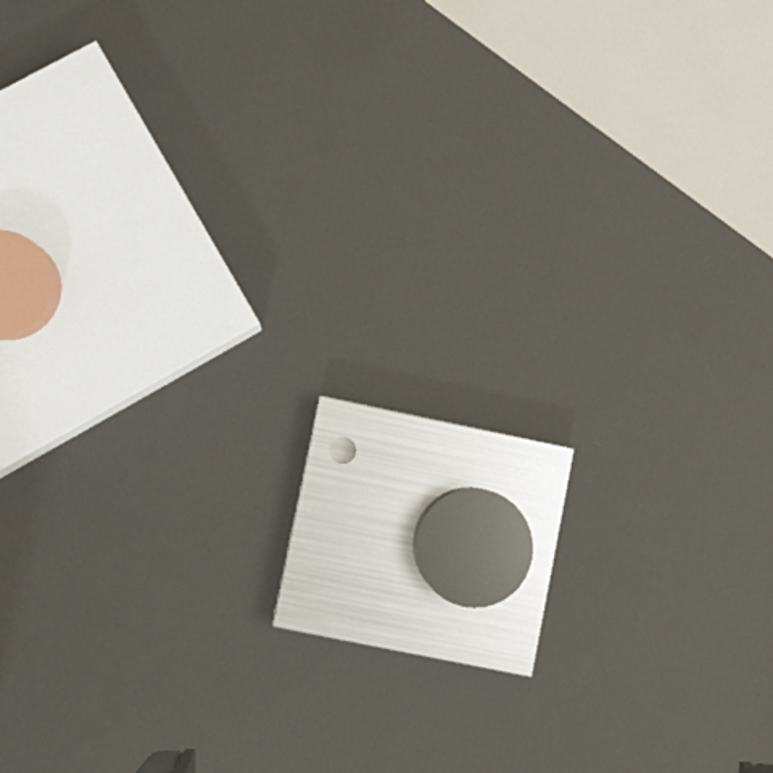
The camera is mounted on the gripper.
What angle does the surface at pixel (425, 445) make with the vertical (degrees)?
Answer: 90 deg
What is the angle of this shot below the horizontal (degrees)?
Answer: 83 deg
